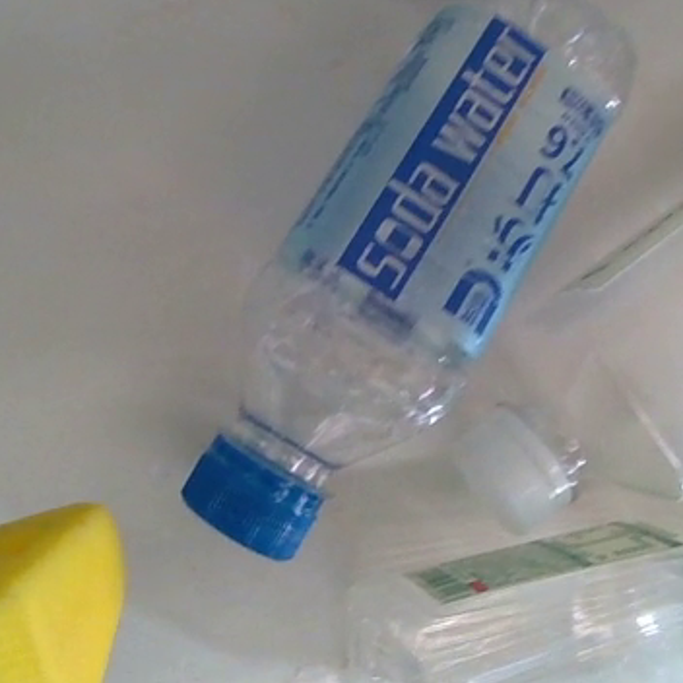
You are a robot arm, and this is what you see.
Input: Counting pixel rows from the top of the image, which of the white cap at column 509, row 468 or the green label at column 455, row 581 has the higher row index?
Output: the green label
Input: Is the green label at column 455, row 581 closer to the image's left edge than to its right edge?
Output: no
